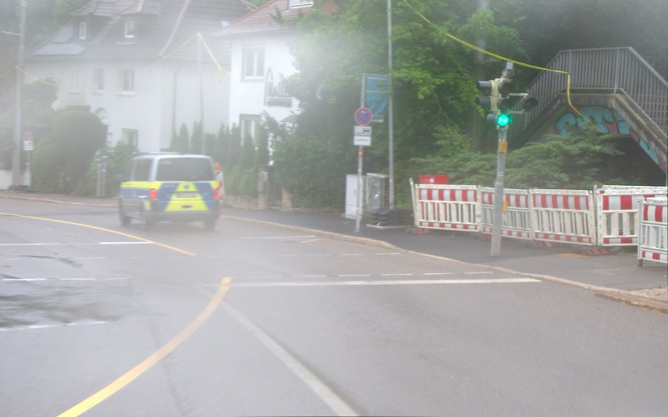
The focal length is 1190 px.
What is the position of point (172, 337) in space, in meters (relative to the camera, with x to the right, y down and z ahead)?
(-1.55, 1.29, 11.61)

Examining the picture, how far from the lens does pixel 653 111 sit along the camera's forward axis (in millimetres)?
24752

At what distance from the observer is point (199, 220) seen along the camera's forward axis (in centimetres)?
2922

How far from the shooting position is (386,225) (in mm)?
28998

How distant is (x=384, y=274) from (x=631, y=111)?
9.05 metres

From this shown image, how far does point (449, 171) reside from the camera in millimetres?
27579

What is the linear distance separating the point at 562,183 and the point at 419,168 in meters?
5.68

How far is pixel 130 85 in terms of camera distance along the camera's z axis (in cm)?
5673

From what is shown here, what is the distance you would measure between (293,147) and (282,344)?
26.0 m

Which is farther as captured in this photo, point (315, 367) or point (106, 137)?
point (106, 137)

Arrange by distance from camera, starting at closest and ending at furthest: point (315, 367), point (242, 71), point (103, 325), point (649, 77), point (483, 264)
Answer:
point (315, 367) → point (103, 325) → point (483, 264) → point (649, 77) → point (242, 71)

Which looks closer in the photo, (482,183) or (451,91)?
(482,183)

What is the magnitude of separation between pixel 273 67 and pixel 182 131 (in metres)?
9.76

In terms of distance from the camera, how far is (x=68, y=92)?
61.7 metres

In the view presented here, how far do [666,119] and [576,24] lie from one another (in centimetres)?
620

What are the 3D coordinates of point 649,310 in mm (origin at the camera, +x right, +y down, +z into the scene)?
(3814, 1267, 14325)

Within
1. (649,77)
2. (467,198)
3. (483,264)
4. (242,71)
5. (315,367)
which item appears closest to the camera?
(315,367)

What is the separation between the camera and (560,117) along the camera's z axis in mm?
28216

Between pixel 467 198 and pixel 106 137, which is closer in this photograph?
pixel 467 198

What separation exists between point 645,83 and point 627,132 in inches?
67.4

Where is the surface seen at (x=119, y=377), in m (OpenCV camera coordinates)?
(-1.64, 1.34, 9.23)

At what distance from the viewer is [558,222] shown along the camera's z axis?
73.8ft

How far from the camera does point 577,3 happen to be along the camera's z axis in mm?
29701
